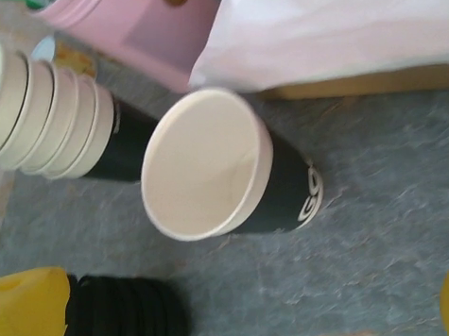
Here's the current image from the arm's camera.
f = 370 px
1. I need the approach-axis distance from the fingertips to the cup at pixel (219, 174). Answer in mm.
It's 152 mm.
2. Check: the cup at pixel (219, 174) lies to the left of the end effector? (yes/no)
Yes
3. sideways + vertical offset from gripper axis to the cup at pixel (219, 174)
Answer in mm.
Move the gripper 24 mm left and 55 mm down.
